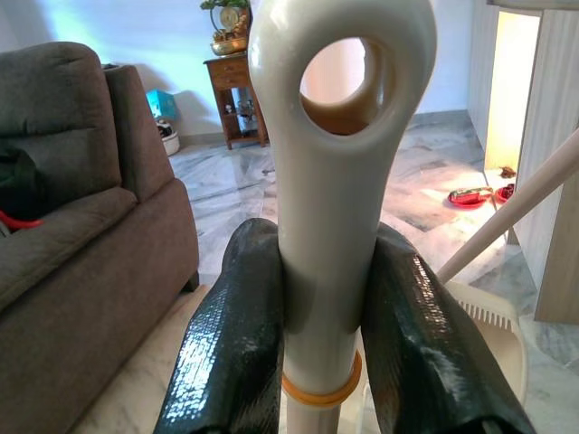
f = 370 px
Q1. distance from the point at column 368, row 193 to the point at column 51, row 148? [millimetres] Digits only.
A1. 1034

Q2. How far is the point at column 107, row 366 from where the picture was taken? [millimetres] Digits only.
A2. 912

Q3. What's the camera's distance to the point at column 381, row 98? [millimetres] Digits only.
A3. 64

